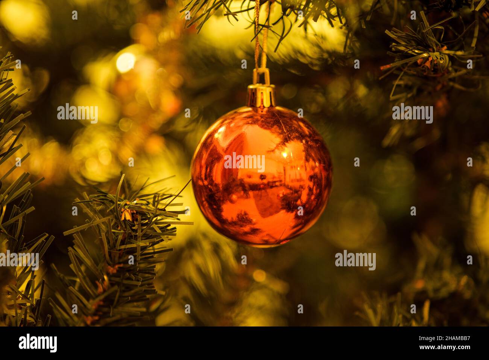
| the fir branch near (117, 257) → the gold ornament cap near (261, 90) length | 10 cm |
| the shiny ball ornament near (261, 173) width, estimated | 6 cm |
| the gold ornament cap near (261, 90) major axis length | 2 cm |
